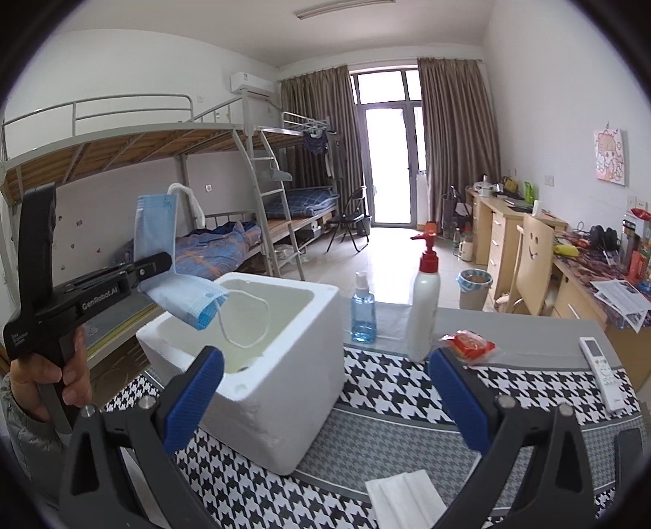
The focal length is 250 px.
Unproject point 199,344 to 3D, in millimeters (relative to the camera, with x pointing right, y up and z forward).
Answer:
(-165, -87, 288)

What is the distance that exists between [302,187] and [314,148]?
1.314m

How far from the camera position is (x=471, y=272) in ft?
5.415

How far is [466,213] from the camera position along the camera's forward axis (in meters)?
2.631

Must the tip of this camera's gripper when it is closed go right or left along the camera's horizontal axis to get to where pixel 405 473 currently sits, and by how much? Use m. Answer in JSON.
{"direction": "right", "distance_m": 0.086}

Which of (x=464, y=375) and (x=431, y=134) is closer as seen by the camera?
(x=464, y=375)

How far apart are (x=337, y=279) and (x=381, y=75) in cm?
334.6

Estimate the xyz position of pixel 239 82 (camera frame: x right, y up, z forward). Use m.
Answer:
(-1.161, 2.629, 2.460)

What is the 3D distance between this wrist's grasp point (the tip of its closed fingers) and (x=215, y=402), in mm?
113

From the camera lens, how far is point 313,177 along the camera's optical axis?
3.863 metres

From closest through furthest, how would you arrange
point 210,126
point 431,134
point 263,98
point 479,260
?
point 210,126, point 479,260, point 431,134, point 263,98

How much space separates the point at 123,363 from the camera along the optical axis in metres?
1.254

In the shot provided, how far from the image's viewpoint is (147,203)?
0.563 feet

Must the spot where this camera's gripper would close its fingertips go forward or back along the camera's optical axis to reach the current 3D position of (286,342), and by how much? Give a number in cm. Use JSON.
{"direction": "forward", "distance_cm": 7.0}

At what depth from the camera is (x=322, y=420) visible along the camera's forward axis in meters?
0.278

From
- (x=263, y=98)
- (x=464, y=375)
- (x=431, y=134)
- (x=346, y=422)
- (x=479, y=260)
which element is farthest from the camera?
(x=263, y=98)

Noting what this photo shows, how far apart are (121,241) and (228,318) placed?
2.192 meters

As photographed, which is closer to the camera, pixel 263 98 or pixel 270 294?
pixel 270 294

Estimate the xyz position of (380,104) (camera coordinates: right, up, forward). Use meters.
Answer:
(0.848, 2.690, 3.150)

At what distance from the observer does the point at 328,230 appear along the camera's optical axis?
145.79 inches

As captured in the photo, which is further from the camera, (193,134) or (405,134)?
(405,134)

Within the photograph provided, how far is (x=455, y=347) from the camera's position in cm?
36.3

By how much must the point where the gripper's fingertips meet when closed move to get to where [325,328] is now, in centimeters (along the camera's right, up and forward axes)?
(-0.2, -1.6, 12.2)

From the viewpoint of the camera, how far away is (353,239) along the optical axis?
10.755ft

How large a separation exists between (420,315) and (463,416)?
275 millimetres

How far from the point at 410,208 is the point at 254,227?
262.8cm

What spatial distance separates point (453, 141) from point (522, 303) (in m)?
2.825
